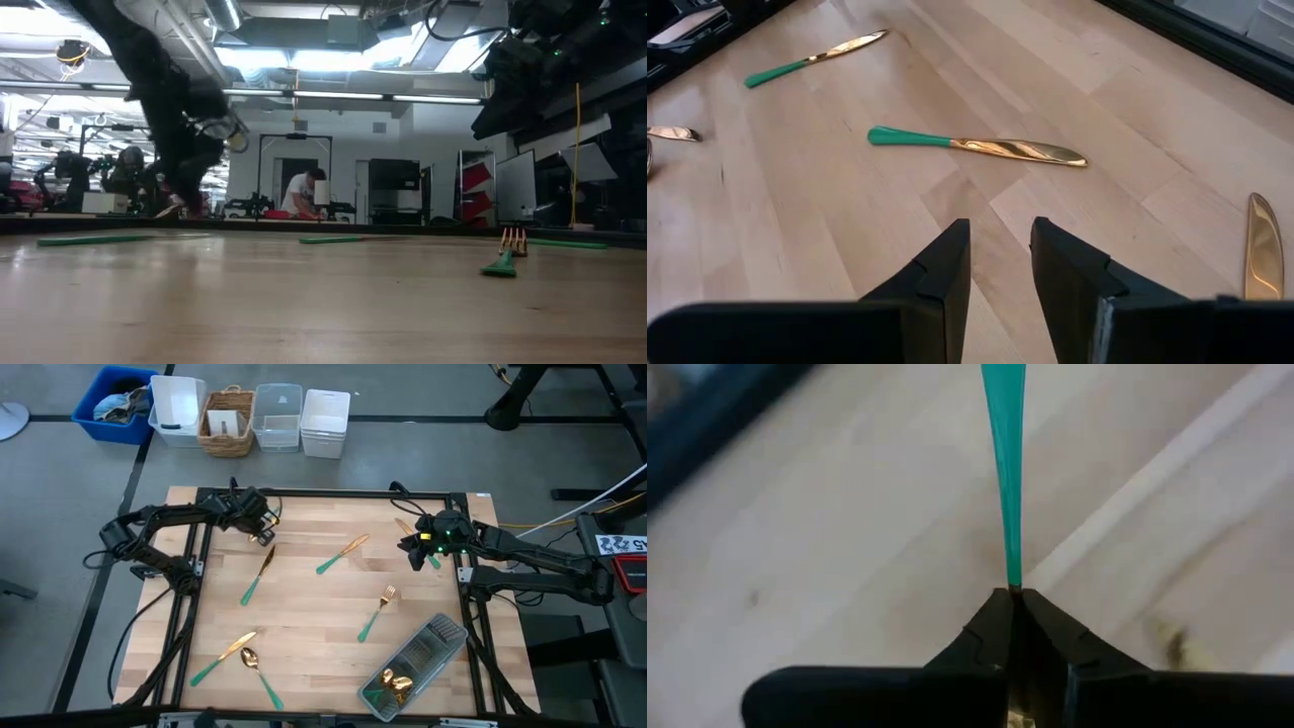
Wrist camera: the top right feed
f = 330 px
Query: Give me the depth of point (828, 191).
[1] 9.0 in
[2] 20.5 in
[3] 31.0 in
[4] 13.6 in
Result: [4] 13.6 in
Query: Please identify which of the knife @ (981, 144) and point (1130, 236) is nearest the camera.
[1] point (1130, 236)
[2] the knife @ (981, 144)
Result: [1] point (1130, 236)
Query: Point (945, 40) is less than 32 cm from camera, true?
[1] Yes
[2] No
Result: [2] No
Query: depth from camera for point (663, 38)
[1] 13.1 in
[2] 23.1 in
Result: [2] 23.1 in
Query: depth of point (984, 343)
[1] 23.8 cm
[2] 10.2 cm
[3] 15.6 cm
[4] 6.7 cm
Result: [1] 23.8 cm
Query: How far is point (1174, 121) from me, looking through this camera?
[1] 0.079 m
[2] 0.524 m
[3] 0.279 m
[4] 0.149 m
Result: [3] 0.279 m
